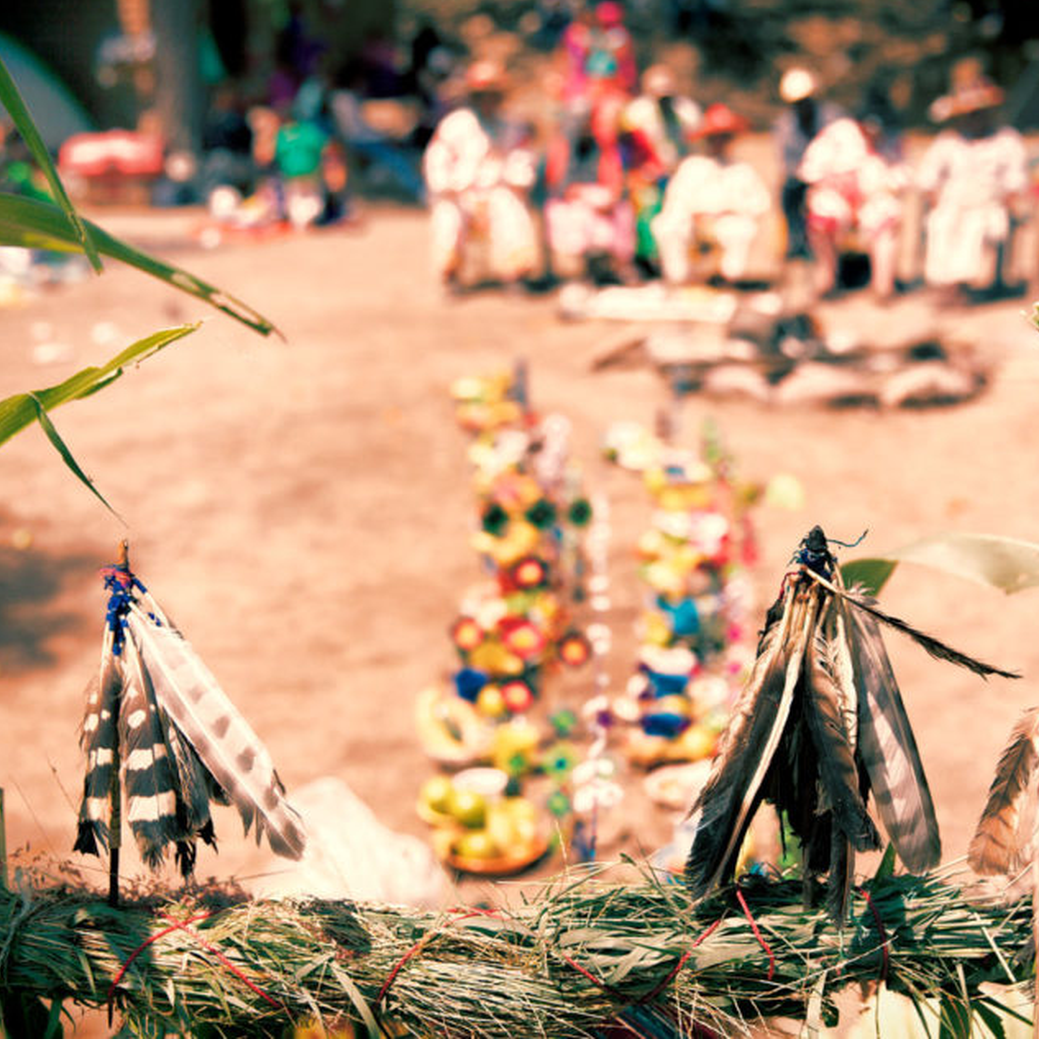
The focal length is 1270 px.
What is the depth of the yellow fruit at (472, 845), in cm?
387.9
